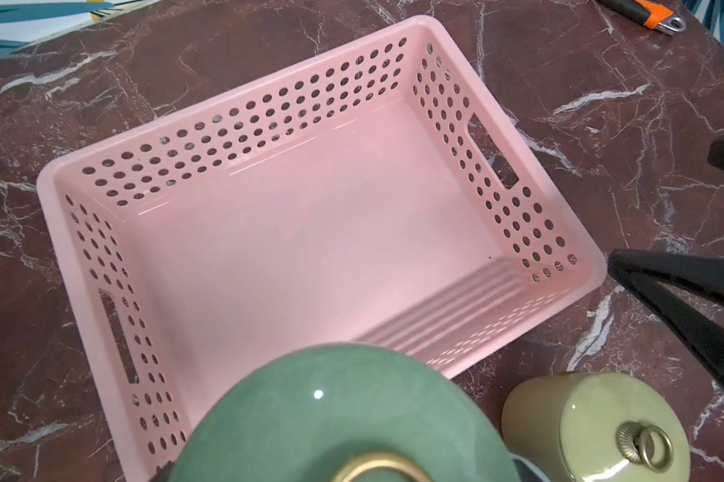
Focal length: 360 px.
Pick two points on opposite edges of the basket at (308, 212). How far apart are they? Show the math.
Actual span ≈ 34.2 cm
Edge pixels: (81, 336), (533, 156)
Span in pixels = √((533 − 81)² + (336 − 156)²) = 487 px
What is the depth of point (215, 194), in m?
0.342
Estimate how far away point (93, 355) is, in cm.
22.4
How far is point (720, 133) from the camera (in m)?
0.400
